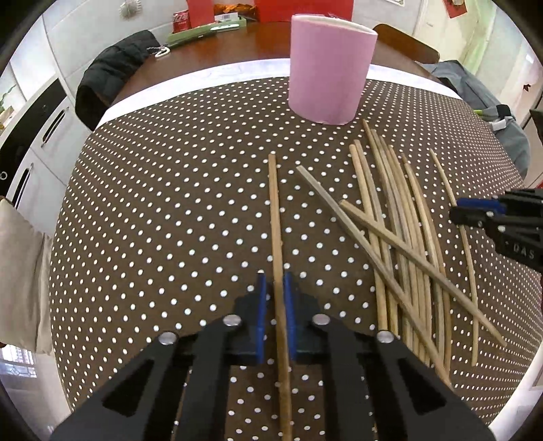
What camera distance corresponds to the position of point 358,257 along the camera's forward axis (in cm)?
14.2

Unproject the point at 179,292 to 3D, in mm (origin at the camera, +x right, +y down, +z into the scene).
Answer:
(-66, 46, 130)

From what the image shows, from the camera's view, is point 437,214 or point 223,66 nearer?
point 437,214

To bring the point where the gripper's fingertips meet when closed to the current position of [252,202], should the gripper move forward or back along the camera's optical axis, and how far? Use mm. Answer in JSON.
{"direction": "forward", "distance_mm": 30}

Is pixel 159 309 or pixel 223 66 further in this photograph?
pixel 223 66

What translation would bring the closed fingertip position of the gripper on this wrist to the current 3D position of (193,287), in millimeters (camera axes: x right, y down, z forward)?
(-55, 7, 2)

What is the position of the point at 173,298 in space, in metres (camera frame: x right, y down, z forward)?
(-0.070, 0.051, 0.128)

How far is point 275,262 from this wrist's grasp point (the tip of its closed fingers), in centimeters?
1.3

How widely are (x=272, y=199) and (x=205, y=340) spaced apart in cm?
11.5

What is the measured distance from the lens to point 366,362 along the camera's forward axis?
63mm

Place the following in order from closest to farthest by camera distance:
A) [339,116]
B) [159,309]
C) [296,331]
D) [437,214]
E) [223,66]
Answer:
[296,331] → [159,309] → [437,214] → [339,116] → [223,66]

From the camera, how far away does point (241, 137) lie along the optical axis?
19.2 centimetres

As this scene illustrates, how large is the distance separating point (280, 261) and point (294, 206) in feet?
0.15

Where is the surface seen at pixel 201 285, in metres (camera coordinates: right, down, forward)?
(-0.049, 0.041, 0.133)

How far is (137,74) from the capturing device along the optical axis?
1.062 feet

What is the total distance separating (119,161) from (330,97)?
0.800 ft

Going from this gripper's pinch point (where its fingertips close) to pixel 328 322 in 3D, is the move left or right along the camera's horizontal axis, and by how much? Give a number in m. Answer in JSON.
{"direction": "right", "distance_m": 0.023}

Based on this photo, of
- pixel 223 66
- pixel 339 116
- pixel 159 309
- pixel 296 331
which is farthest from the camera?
pixel 223 66

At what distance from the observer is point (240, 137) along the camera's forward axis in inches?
7.56

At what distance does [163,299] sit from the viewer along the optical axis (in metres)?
0.13

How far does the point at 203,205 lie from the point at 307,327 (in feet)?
0.40

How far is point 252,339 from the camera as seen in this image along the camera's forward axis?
71mm

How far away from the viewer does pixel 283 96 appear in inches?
8.96

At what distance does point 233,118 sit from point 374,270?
0.20m

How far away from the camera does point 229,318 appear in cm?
7.9

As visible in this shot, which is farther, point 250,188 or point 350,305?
point 250,188

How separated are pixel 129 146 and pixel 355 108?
0.27 meters
